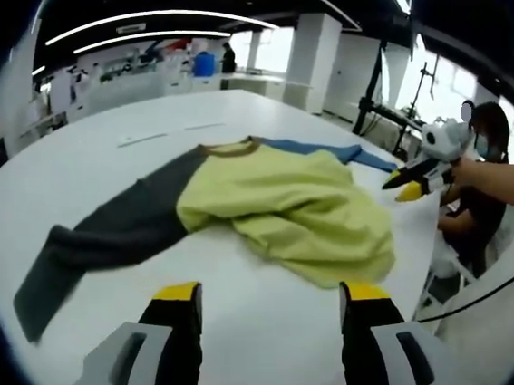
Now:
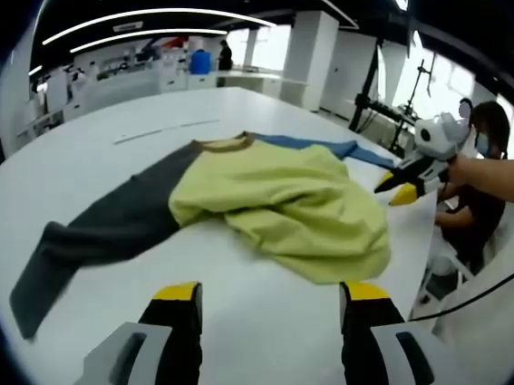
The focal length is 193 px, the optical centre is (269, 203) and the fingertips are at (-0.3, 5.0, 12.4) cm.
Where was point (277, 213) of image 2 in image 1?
[284, 219]
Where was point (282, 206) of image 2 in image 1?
[289, 213]
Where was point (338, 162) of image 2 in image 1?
[343, 167]
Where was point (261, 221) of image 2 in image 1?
[268, 227]
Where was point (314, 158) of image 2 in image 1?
[319, 164]
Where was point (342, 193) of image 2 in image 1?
[347, 199]
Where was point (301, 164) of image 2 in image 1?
[307, 170]
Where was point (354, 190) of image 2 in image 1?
[359, 196]
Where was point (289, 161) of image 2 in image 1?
[295, 167]
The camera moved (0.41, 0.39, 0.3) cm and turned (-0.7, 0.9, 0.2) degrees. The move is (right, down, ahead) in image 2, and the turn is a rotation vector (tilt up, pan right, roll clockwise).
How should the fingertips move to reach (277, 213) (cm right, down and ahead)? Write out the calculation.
Match in image 1: (284, 219)
Lens distortion: small
With the camera's turn undone = (284, 219) rotated by (0.7, -0.9, -0.2) degrees = (281, 217)
Shift in x = 281 − 277 = 4 px, too small to triangulate
Depth by eye ≈ 19.6 cm
Right of the camera = (x − centre x) × depth ÷ focal length = (277 − 269) × 19.6 ÷ 193 = 0.8 cm
Down from the camera = (y − centre y) × depth ÷ focal length = (213 − 203) × 19.6 ÷ 193 = 1.0 cm
From the fingertips = (right, down, depth) − fingertips = (0.8, 1.0, 19.6) − (-0.3, 5.0, 12.4) = (1.1, -4.0, 7.2) cm
Is that point where the fingertips would close? no
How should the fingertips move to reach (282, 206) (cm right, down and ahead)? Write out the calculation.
Match in image 1: (289, 213)
Lens distortion: small
With the camera's turn undone = (289, 213) rotated by (0.7, -0.9, -0.2) degrees = (286, 211)
Shift in y = 211 − 206 = 5 px, too small to triangulate
Depth by eye ≈ 20.3 cm
Right of the camera = (x − centre x) × depth ÷ focal length = (282 − 269) × 20.3 ÷ 193 = 1.4 cm
Down from the camera = (y − centre y) × depth ÷ focal length = (206 − 203) × 20.3 ÷ 193 = 0.3 cm
From the fingertips = (right, down, depth) − fingertips = (1.4, 0.3, 20.3) − (-0.3, 5.0, 12.4) = (1.7, -4.7, 7.9) cm
Is that point where the fingertips would close? no
